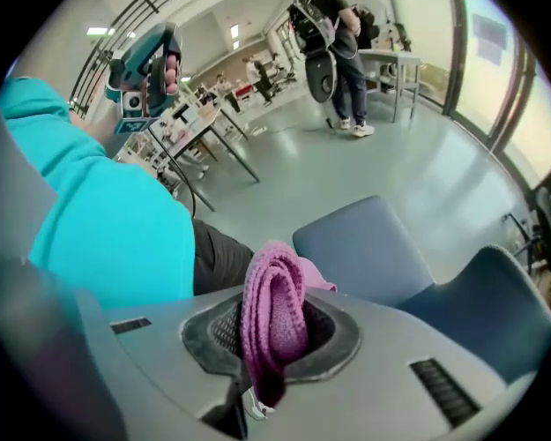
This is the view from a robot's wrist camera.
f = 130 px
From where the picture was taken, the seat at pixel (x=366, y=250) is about 0.373 metres away.
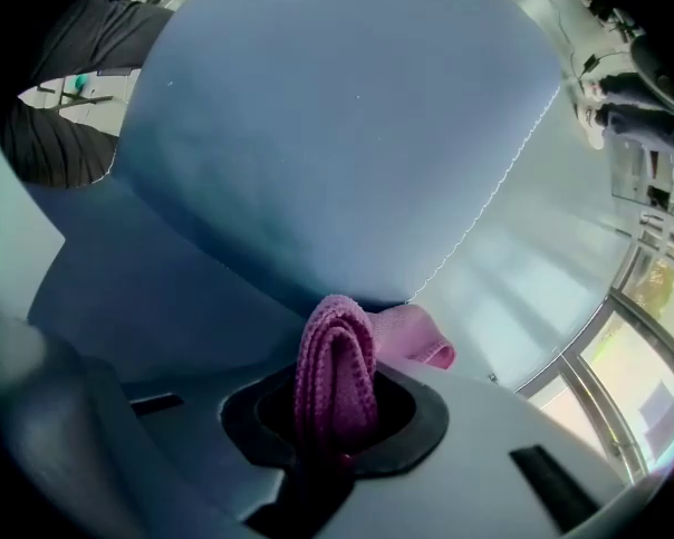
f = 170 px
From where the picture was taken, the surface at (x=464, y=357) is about 0.802 metres away.
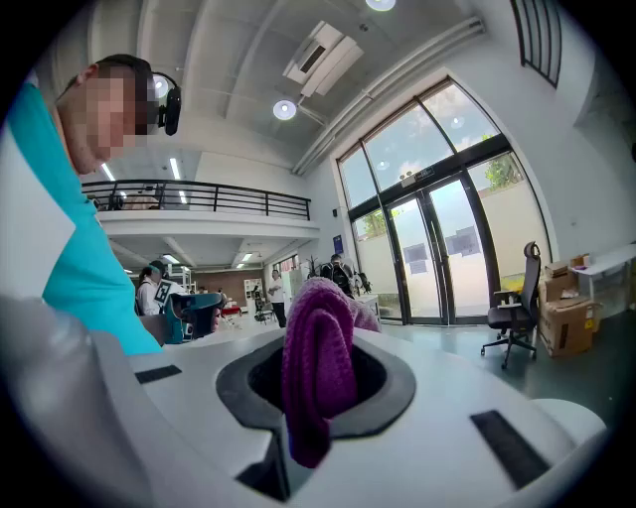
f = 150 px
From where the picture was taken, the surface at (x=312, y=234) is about 4.245 metres away.
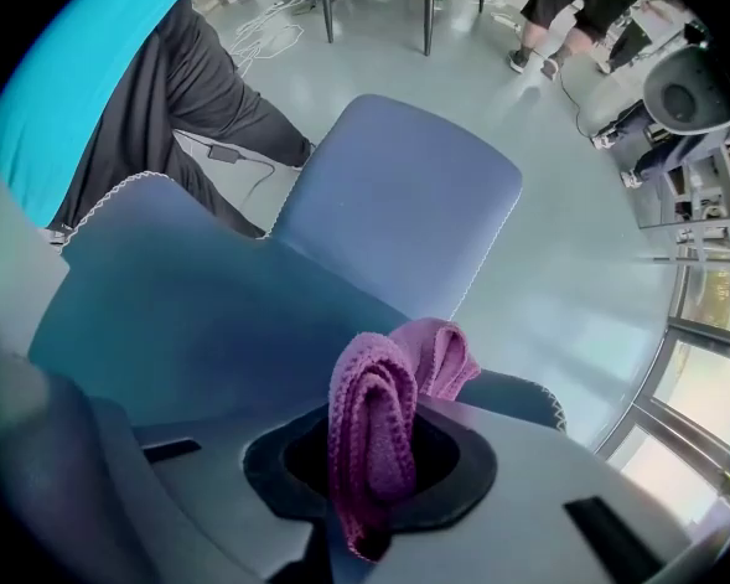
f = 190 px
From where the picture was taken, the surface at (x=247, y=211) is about 0.793 metres away.
